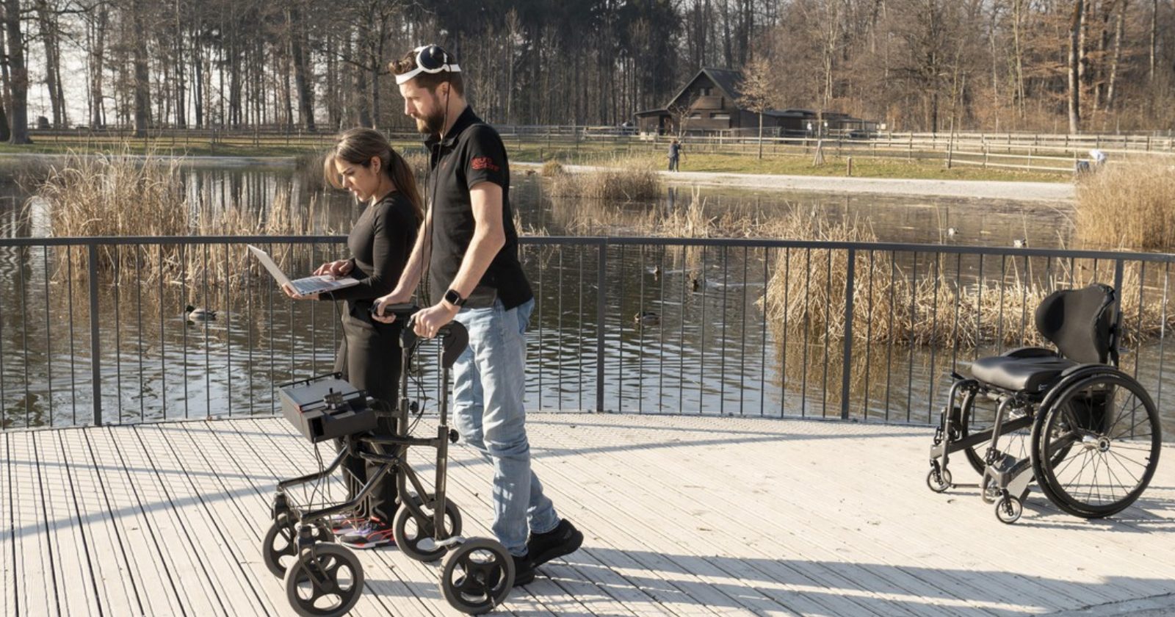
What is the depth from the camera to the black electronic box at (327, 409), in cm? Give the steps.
Edges: (284, 417), (367, 399)
Physical size parallel to the image plane ≈ 25.5 cm
Size in pixels = √((367 − 284)² + (417 − 399)²) = 85 px
Focal length ≈ 1210 px
Depth = focal length × physical size ÷ size in pixels = 1210 × 25.5 ÷ 85 = 363.0 cm
